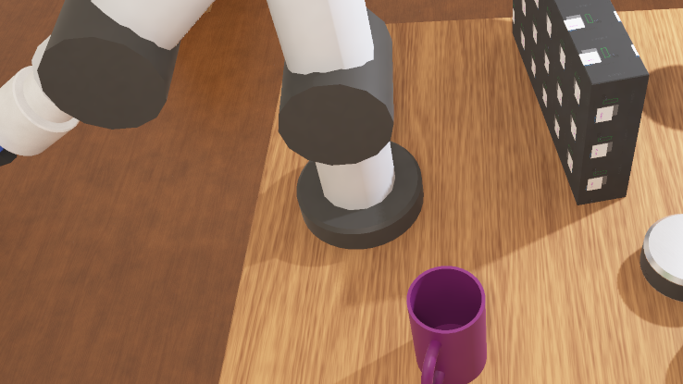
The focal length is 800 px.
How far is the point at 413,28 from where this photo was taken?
1.05 meters

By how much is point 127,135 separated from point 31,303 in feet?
1.85

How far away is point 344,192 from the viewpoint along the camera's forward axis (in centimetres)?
80.8

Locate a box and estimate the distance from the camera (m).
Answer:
[579,70], 0.728 m

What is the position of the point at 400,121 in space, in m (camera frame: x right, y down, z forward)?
(0.070, -0.084, 0.947)

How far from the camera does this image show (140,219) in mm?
2085

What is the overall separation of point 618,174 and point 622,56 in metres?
0.14

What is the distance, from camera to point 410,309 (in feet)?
2.19

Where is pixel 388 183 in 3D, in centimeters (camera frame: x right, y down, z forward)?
(4.8, -0.9, 82.3)

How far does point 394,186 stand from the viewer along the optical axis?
84.0cm

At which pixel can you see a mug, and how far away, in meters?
(447, 310), 0.742 meters

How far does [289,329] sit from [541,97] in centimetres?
39.2

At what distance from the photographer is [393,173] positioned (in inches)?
32.97

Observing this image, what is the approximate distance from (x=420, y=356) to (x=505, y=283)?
13.1 cm

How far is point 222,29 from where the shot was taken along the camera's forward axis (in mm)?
2544

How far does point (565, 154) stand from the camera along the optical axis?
0.84 m
